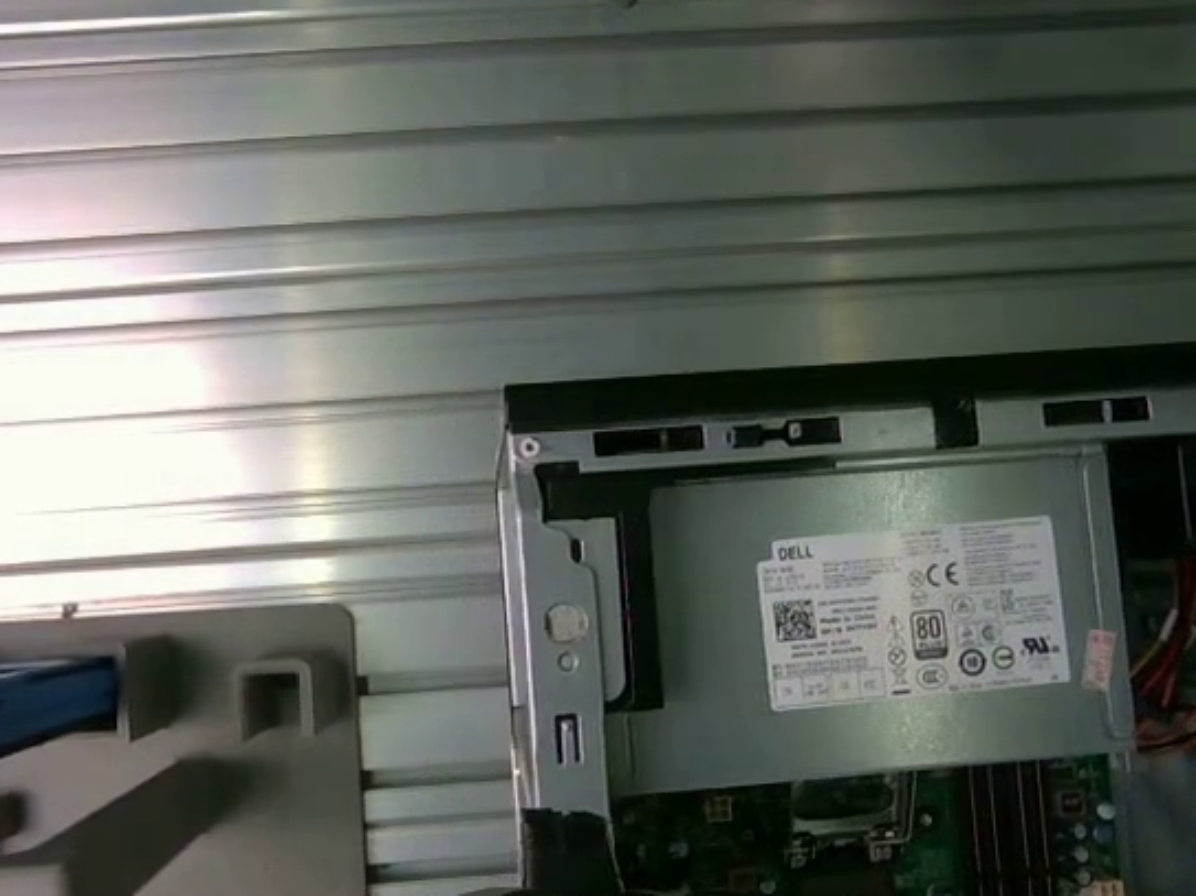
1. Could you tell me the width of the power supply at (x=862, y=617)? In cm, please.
Around 7.6 centimetres.
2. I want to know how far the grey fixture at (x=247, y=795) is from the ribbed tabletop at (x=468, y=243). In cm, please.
Around 25.4 centimetres.
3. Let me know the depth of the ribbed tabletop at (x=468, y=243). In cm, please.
Around 38.3 centimetres.
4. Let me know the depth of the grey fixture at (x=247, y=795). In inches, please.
Around 14.2 inches.
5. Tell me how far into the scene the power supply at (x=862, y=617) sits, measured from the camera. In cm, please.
Around 21.8 centimetres.
